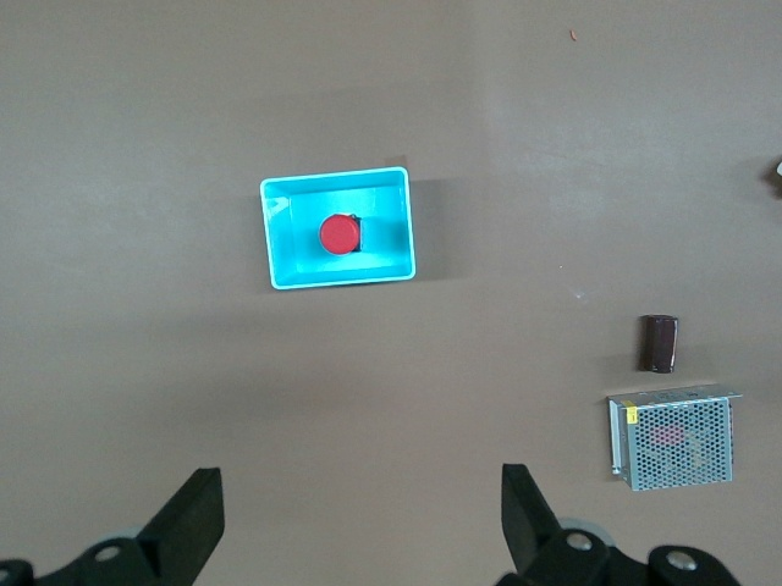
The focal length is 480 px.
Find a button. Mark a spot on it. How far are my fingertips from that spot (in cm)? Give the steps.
Where the fingertips would meet: pixel (365, 477), depth ≈ 16.4 cm
Button: pixel (341, 232), depth ≈ 45.3 cm
Forward = object depth - fingertip depth = 45.3 - 16.4 = 28.9 cm
Right of the fingertips ≈ -4.1 cm
Down from the fingertips ≈ -12.5 cm
Total distance = √(forward² + right² + down²) = √(28.9² + (-4.1)² + (-12.5)²) = 31.8 cm
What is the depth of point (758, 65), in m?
0.489
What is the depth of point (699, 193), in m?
0.510
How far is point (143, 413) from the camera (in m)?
0.573
